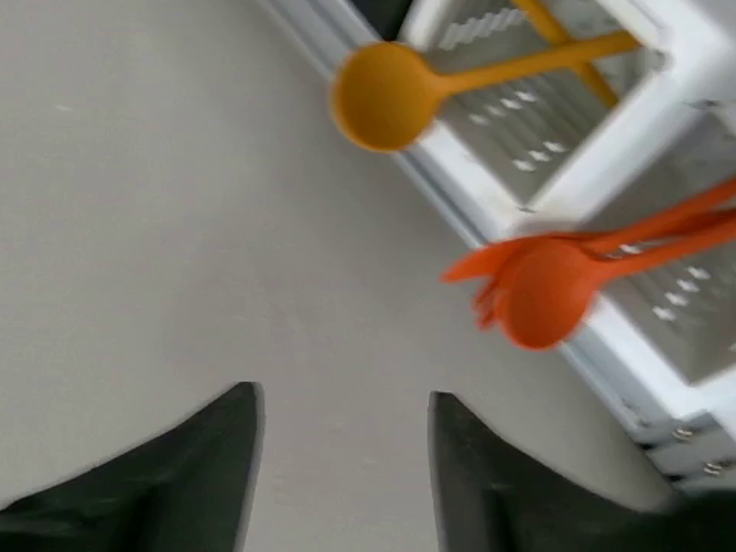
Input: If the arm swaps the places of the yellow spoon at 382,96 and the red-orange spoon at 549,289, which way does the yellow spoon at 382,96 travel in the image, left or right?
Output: Right.
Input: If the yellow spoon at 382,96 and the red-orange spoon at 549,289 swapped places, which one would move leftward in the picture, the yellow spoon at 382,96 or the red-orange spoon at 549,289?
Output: The red-orange spoon.
